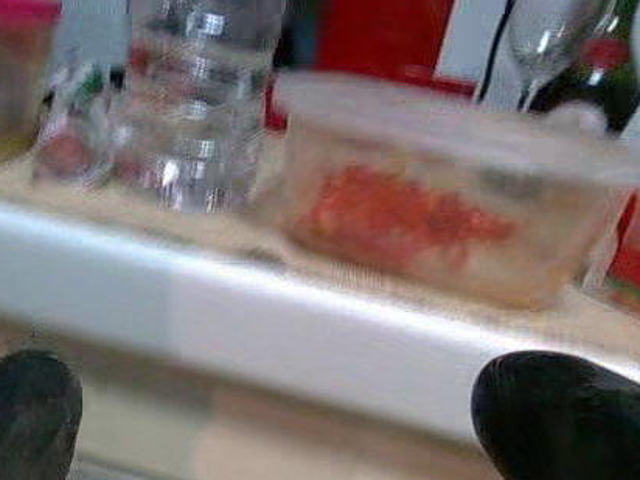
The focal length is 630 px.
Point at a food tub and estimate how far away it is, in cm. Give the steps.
Location: (429, 188)
Edges: (286, 148), (601, 234)
Size in pixels = sqrt((601 - 286)**2 + (234 - 148)**2) = 327 px
Real size ~ 10.0 cm
Depth = focal length * real size / size in pixels = 630 * 10.0 / 327 = 19.3 cm
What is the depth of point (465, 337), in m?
0.191
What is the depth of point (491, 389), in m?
0.099
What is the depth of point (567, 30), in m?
0.509
